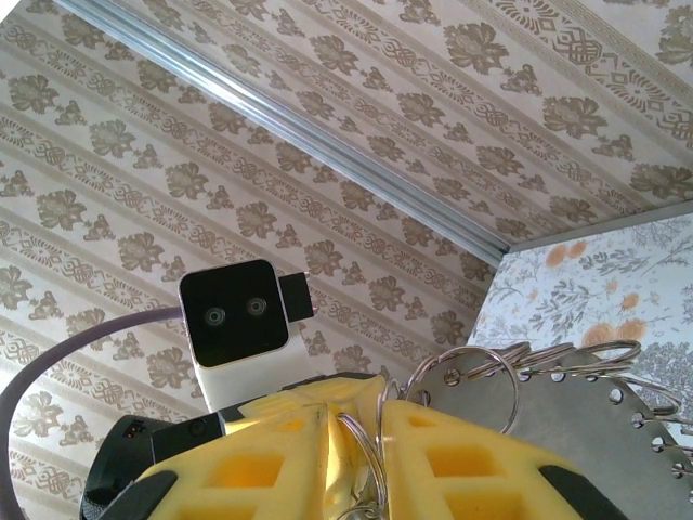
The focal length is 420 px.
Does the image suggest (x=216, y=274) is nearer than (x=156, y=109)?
Yes

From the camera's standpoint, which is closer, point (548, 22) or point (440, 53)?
point (548, 22)

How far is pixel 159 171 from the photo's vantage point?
71.1 centimetres

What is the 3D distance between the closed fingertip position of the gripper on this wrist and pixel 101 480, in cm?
17.8

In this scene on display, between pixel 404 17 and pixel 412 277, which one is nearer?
pixel 404 17

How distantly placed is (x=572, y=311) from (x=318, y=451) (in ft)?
1.824

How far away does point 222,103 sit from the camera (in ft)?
2.463

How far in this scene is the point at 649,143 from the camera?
0.452 m

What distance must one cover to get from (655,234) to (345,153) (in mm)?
490

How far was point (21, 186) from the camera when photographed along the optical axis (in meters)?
0.655

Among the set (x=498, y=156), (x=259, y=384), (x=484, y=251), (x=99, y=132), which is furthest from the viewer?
(x=484, y=251)

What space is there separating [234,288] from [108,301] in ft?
1.944

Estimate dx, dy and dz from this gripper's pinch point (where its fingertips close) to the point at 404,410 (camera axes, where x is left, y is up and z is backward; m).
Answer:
(-0.010, 0.006, 0.010)

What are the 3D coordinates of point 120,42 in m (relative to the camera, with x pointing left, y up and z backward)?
(0.393, 0.372, -0.717)

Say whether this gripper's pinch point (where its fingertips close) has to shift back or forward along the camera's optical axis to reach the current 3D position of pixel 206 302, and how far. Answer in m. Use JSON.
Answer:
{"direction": "forward", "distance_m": 0.085}

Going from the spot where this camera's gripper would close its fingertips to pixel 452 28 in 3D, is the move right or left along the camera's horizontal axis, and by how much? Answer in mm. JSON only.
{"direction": "right", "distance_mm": 106}

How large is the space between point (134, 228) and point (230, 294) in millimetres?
596

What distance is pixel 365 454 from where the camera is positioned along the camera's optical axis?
0.098 m

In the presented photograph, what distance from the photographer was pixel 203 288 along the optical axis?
0.587 feet

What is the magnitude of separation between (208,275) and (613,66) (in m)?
0.417

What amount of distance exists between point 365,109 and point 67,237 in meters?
0.510

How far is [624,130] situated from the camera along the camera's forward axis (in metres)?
0.451

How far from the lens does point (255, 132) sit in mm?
759

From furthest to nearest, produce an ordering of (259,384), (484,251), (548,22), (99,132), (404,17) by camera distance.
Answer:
1. (484,251)
2. (99,132)
3. (404,17)
4. (548,22)
5. (259,384)

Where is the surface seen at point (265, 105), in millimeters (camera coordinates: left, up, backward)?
(148, 271, -743)

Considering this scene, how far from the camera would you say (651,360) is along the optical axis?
1.348 feet

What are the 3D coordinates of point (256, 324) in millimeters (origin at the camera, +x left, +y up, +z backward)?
(40, -28, -183)
